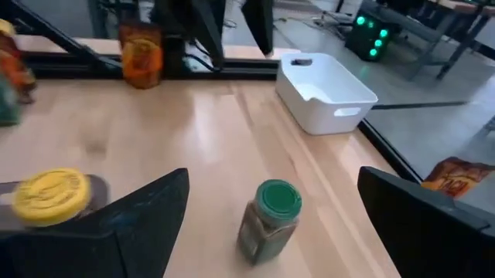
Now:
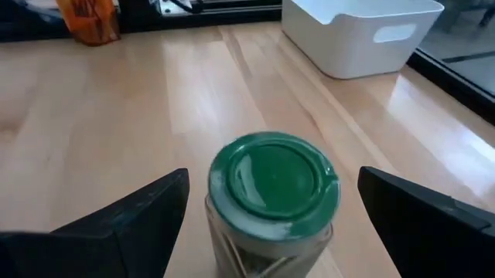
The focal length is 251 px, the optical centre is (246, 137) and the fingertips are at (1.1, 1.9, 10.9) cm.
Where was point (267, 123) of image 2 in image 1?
[264, 161]
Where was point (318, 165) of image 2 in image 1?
[295, 194]
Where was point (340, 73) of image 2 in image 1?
[312, 131]
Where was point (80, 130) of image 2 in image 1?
[146, 156]
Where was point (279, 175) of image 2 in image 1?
[280, 197]
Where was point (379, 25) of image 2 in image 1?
[338, 107]
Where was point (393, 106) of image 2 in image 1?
[343, 158]
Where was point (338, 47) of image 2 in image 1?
[312, 116]
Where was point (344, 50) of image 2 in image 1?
[316, 118]
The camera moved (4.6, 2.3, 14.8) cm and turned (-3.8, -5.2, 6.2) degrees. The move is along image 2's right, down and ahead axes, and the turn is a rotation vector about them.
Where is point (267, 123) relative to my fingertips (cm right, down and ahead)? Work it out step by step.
In image 1: (264, 161)
Lens distortion: small, but the point shifts too little to triangulate reliably
Depth by eye ≈ 26.0 cm
Right of the camera = (x - centre x) × depth / focal length = (267 - 246) × 26.0 / 251 = 2.2 cm
Down from the camera = (y - centre y) × depth / focal length = (123 - 137) × 26.0 / 251 = -1.5 cm
Offset = (right, down, depth) - fingertips = (2.2, -1.5, 26.0) - (1.1, 1.9, 10.9) = (1.1, -3.4, 15.1) cm
If I closed now, would that point be between the fingertips? no
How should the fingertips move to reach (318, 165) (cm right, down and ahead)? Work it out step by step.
In image 1: (295, 194)
Lens distortion: small
Without the rotation = (295, 194) rotated by (3.8, 5.2, -6.2) degrees = (323, 171)
Parallax in y = 171 - 165 = 6 px, too small to triangulate
Depth by eye ≈ 8.9 cm
Right of the camera = (x - centre x) × depth / focal length = (318 - 246) × 8.9 / 251 = 2.6 cm
Down from the camera = (y - centre y) × depth / focal length = (165 - 137) × 8.9 / 251 = 1.0 cm
Offset = (right, down, depth) - fingertips = (2.6, 1.0, 8.9) - (1.1, 1.9, 10.9) = (1.5, -0.9, -2.0) cm
If I closed now, would that point be between the fingertips? maybe
